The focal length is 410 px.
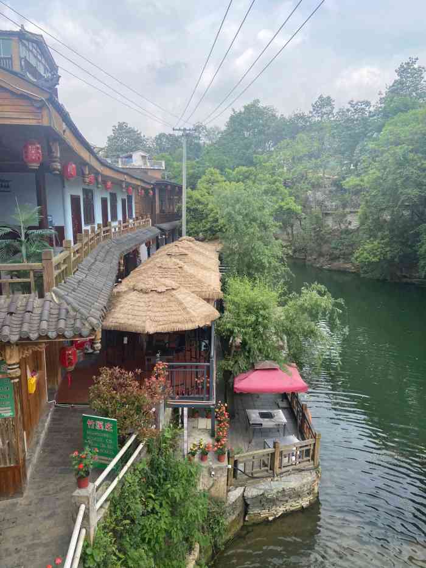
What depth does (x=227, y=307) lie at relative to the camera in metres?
12.7

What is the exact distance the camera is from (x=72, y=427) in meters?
9.05

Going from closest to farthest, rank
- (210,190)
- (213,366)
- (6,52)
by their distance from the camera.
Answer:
(213,366) → (6,52) → (210,190)

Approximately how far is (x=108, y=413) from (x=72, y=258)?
369 cm

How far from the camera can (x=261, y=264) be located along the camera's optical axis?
22188 millimetres

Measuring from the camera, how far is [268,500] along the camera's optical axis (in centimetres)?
983

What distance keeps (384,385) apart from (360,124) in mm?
53867

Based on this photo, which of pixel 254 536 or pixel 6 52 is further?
pixel 6 52

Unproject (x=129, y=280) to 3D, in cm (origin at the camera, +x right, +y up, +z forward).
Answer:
(-260, 11, 1276)

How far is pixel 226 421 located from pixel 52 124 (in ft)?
23.9

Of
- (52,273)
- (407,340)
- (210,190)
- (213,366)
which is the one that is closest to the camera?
(52,273)

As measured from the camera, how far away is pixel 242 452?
10578 millimetres

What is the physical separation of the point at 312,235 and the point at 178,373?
42082mm

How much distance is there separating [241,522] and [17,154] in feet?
33.2

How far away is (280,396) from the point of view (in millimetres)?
14398

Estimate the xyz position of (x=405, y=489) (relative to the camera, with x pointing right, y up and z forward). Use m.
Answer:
(5.46, -5.85, 11.60)

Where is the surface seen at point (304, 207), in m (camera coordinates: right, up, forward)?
(11.81, 9.81, 52.59)

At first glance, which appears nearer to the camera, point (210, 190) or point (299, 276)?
point (210, 190)

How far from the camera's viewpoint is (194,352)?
13328mm

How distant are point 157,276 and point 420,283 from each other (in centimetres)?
3326

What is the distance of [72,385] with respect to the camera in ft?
35.4

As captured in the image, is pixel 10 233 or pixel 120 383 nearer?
pixel 120 383

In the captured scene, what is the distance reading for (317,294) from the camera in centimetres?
1443
